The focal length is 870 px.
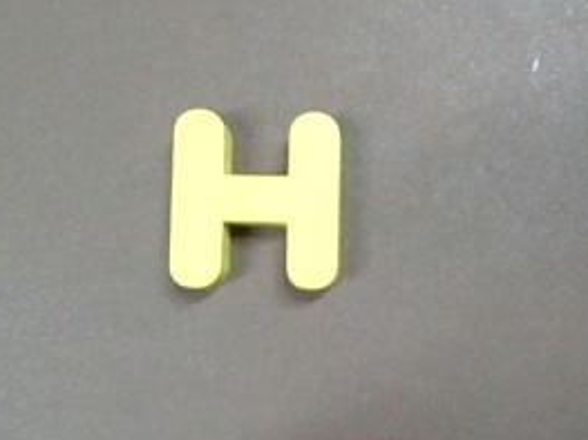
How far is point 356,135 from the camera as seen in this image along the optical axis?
16.3 cm

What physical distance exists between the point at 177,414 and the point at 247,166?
47 mm

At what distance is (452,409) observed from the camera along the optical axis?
15.6 cm

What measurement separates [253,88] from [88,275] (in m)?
0.046

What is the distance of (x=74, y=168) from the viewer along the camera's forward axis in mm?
165

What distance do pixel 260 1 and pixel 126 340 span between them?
0.068m

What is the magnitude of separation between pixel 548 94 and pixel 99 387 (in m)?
0.099

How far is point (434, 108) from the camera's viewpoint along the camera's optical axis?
162 millimetres

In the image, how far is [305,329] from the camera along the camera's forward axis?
6.26 inches

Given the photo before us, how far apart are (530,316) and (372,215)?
0.035 metres

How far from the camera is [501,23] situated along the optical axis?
0.164m

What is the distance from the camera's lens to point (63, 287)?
0.533ft

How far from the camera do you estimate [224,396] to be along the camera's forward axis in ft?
0.519

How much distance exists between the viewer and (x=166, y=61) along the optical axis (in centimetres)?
16.6

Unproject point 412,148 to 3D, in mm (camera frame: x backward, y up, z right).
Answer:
(-162, 13, 22)

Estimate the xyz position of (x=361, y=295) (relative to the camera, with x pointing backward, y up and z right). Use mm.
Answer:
(-159, -14, 13)

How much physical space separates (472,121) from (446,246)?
24mm

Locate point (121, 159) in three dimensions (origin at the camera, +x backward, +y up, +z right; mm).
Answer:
(-164, 11, -31)
